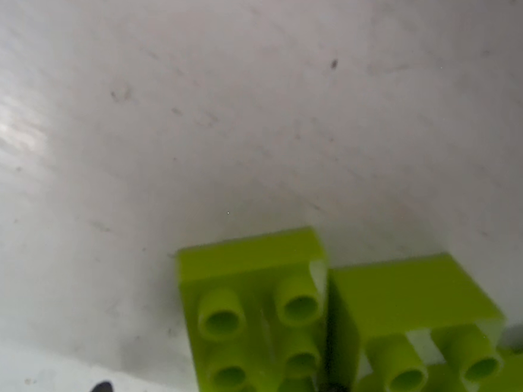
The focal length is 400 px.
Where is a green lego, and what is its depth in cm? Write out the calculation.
Position in the image: (254, 284)
Edge pixels: (194, 363), (325, 341)
Apparent size = sqrt((325 - 194)**2 + (363 - 341)**2) = 133 px
Physical size ~ 3.0 cm
Depth = focal length * physical size / apparent size = 400 * 3.0 / 133 = 9.0 cm
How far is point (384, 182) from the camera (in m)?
0.09
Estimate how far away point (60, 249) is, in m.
0.09
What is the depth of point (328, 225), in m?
0.09
